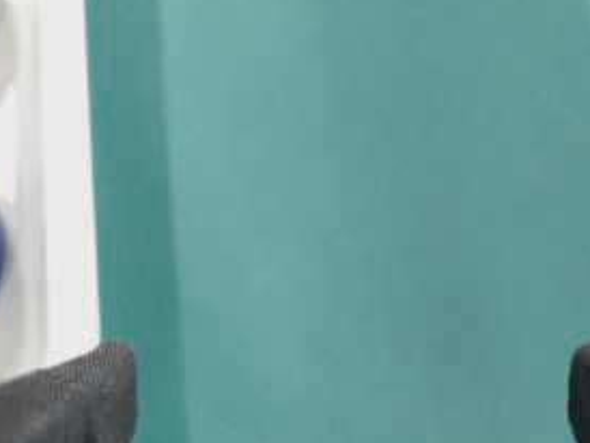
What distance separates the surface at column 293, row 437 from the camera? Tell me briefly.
31 centimetres, roughly.

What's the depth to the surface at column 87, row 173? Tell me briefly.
31 centimetres from the camera.

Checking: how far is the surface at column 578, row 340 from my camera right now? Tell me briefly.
32 centimetres or so.

